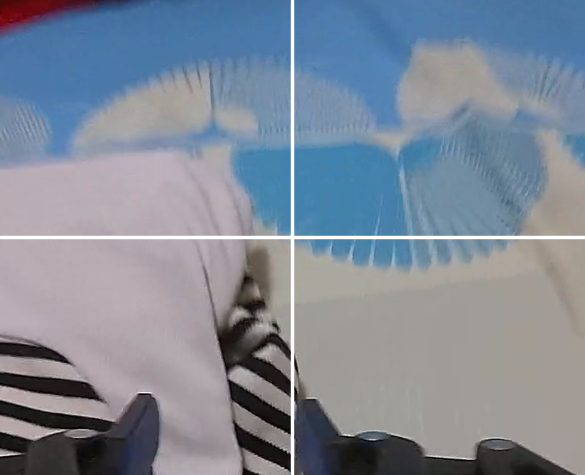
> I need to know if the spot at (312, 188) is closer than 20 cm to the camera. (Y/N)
N
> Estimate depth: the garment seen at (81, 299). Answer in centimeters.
24.8 cm
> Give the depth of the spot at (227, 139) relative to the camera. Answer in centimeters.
48.1 cm
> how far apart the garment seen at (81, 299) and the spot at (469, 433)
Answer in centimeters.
20.3 cm
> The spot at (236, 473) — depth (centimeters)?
21.6 cm
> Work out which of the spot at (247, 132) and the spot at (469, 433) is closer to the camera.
The spot at (469, 433)
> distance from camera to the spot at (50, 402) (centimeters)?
21.6 cm
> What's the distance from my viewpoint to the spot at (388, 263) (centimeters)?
36.1 cm
